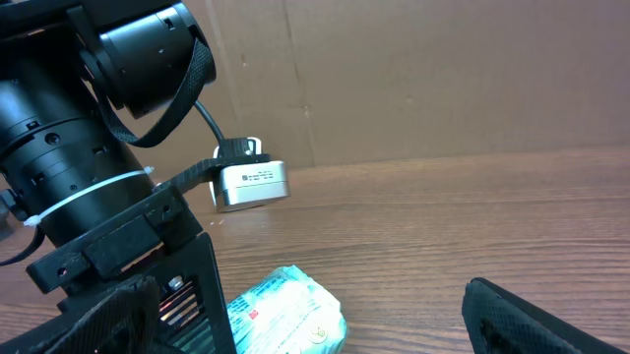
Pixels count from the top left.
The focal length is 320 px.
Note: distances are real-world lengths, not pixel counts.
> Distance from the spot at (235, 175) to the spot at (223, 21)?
0.492m.
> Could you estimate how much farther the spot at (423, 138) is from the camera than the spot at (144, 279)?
0.489m.
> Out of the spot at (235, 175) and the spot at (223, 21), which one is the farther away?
The spot at (223, 21).
